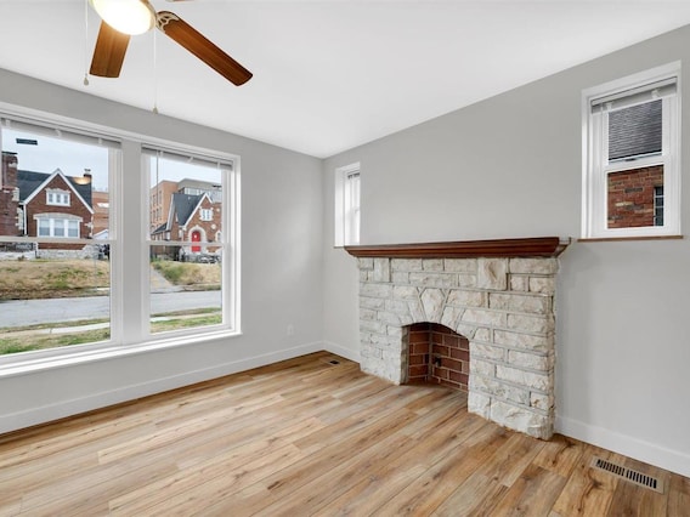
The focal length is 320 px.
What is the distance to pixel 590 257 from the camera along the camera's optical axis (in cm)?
221

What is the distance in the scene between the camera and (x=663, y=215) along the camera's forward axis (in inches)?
79.9

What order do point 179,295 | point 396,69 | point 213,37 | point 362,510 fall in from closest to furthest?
point 362,510 < point 213,37 < point 396,69 < point 179,295

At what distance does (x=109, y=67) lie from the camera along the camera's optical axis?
64.7 inches

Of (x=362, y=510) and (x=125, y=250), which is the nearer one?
(x=362, y=510)

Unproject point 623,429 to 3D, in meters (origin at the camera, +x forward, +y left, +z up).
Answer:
(2.10, -1.79, -1.10)

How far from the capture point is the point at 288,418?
254cm

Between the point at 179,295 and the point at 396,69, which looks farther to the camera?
the point at 179,295

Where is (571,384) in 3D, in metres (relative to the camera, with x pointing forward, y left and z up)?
(2.29, -1.59, -0.88)

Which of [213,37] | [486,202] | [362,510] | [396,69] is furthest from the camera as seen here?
[486,202]

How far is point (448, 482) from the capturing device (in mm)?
1855

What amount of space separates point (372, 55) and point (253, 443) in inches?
108

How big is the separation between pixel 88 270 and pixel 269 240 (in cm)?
171

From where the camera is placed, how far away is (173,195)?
3.21m

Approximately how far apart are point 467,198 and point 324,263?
2092 mm

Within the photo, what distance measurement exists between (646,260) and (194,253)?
370 cm

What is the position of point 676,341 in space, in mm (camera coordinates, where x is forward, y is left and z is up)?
(1931, -1946, -490)

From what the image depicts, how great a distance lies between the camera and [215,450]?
6.97 ft

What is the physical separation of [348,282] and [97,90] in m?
2.98

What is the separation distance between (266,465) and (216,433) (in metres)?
0.56

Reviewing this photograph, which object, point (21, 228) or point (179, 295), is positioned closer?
point (21, 228)

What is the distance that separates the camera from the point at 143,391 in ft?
9.45

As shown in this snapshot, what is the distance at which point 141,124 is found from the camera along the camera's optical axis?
2.88 metres
